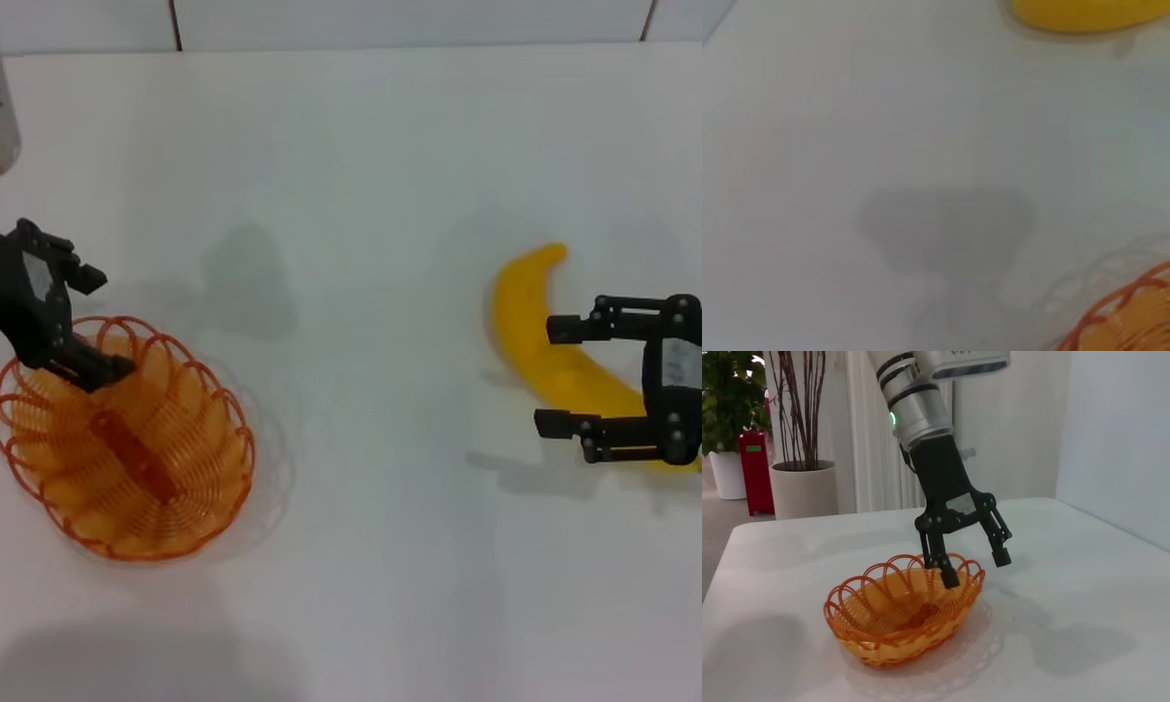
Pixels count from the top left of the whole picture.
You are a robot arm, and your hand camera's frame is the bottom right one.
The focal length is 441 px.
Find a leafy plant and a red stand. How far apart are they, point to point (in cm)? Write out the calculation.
Leafy plant: at (728, 417), depth ≈ 298.7 cm
Red stand: at (756, 468), depth ≈ 300.8 cm
Difference across the image ≈ 38.8 cm
Depth difference = 300.8 - 298.7 = 2.1 cm
Distance = √(difference across the image² + depth difference²) = √(38.8² + 2.1²) = 38.9 cm
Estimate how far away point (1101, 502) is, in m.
0.757
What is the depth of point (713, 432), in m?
3.001
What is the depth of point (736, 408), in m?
2.980
